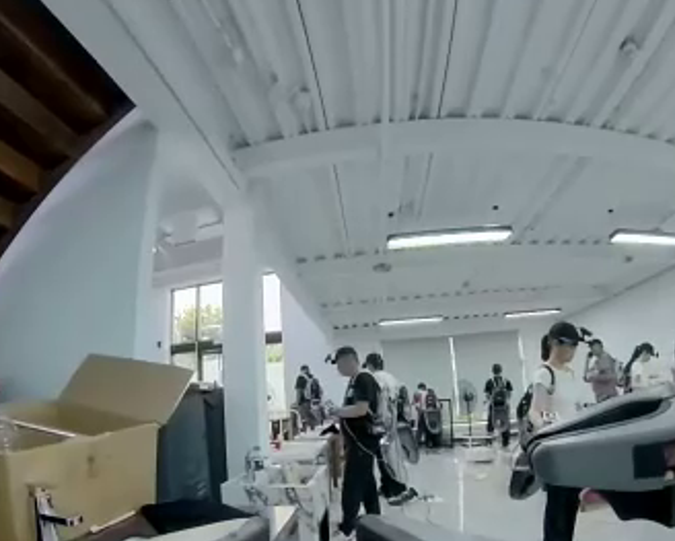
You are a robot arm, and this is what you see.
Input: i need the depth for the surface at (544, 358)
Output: 169.5 cm
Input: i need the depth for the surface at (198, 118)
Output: 161.3 cm
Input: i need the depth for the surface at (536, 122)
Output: 198.3 cm
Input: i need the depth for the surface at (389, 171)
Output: 251.8 cm
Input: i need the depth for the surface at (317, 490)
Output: 119.7 cm
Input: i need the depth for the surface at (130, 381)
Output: 98.1 cm
